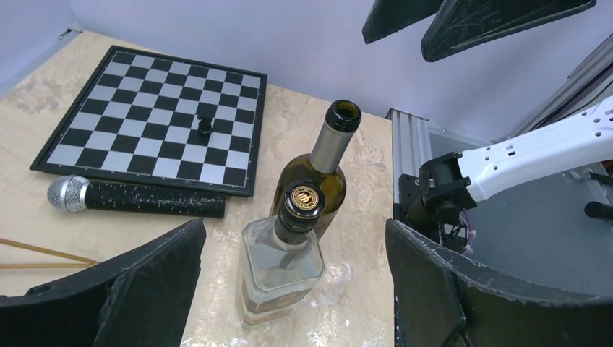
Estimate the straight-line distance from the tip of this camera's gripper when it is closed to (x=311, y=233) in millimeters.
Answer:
128

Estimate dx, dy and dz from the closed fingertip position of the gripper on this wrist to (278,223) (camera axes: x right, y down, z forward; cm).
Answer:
(-1.6, 1.0, 7.8)

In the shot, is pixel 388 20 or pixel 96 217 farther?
pixel 96 217

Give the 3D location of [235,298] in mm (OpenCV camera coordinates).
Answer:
(-104, 167, 421)

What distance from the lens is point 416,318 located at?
106mm

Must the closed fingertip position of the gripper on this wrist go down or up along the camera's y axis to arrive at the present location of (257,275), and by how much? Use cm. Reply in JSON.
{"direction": "down", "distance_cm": 5.8}

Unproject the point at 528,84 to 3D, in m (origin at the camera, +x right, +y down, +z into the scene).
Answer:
(0.448, -0.190, 0.633)

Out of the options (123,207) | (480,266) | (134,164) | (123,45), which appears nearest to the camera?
(480,266)

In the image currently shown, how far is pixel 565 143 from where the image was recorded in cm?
36.7

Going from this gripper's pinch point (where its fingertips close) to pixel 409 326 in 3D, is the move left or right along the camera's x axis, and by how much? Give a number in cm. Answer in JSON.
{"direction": "right", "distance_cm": 4.4}

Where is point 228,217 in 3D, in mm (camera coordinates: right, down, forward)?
(-131, 64, 488)

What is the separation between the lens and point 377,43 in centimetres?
61.0

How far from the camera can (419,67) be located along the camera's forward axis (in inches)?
25.25

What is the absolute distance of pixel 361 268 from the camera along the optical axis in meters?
0.492

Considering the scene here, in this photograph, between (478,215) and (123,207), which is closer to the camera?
(123,207)

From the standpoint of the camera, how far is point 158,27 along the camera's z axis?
2.159ft

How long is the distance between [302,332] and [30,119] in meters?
0.549

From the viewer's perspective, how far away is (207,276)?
0.429 meters

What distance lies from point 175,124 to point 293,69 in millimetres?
284

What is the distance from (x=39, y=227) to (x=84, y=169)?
0.094 meters

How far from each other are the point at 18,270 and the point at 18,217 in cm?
7.8

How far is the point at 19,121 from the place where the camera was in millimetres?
498

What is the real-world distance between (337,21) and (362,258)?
1.444 feet

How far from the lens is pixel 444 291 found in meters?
0.084

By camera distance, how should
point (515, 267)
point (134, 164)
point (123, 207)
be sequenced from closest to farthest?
point (123, 207)
point (134, 164)
point (515, 267)

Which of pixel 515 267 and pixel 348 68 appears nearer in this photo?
pixel 515 267
